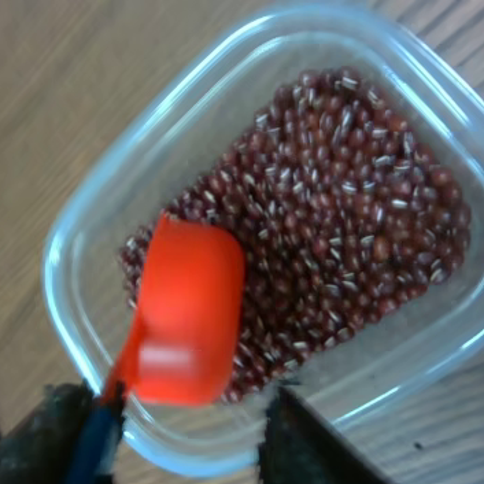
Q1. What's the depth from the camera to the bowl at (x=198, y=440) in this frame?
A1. approx. 6.5 in

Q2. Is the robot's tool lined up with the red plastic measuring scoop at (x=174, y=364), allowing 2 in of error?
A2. yes

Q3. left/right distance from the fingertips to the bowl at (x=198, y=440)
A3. right: 0.2 in

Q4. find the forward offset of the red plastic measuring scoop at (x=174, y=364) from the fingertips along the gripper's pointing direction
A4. approx. 1.7 in

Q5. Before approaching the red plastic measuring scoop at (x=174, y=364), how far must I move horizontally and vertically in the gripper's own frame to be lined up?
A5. left: 0.1 in, then down: 1.0 in

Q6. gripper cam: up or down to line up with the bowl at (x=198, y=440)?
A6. down

